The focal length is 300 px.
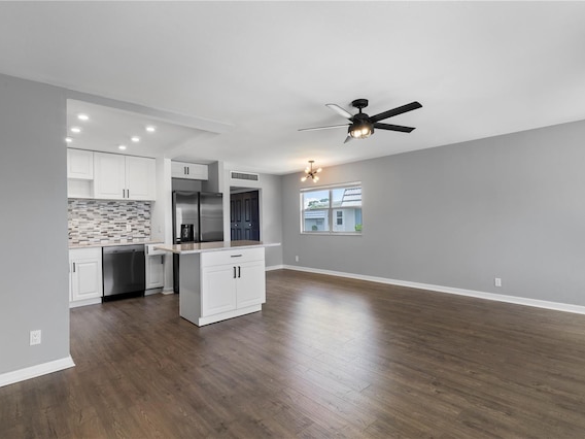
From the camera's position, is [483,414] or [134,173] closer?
[483,414]

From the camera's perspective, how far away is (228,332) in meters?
3.46

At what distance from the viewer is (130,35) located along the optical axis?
6.62ft

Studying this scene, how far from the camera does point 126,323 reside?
12.6 feet

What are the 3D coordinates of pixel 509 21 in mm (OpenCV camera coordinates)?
(1384, -1265, 1917)

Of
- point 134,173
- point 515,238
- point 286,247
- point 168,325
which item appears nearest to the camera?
point 168,325

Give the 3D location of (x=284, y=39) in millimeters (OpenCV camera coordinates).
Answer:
(-51, -1232, 2077)

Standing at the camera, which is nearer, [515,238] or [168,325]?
[168,325]

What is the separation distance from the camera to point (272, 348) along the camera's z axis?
2.99 metres

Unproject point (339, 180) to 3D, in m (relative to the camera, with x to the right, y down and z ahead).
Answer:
(1.05, -0.87, 6.77)

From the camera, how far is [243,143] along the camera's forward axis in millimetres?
4844

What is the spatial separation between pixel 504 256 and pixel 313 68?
4.05 m

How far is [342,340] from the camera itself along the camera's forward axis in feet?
10.4

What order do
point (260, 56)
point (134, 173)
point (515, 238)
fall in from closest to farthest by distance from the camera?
1. point (260, 56)
2. point (515, 238)
3. point (134, 173)

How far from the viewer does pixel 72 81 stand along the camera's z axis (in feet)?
8.76

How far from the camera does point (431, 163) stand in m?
5.32

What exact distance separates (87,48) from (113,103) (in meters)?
0.93

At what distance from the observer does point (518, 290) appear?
14.4 feet

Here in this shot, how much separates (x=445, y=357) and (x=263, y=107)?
10.1 feet

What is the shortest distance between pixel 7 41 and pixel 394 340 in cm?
401

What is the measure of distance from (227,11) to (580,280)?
5054 mm

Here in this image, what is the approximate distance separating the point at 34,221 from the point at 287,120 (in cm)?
271

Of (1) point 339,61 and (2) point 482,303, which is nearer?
(1) point 339,61
